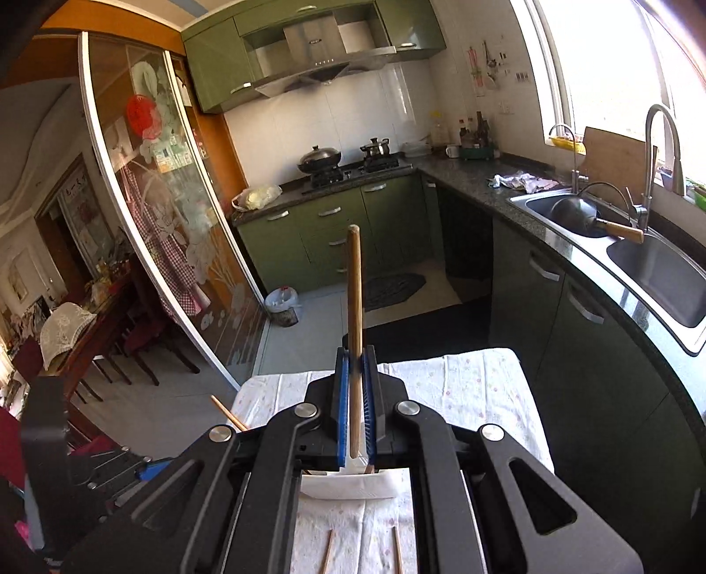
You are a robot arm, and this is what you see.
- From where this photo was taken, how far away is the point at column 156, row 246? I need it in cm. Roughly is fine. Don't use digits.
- ninety-six centimetres
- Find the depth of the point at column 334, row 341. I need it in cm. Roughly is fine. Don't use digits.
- one hundred sixty-nine centimetres
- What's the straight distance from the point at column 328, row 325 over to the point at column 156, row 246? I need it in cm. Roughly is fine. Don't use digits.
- one hundred twenty centimetres
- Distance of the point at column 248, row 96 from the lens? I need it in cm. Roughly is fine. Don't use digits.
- one hundred fifty-two centimetres
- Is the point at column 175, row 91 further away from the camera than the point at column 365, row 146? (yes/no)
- no
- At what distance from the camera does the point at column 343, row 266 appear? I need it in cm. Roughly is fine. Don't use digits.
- one hundred ninety-eight centimetres
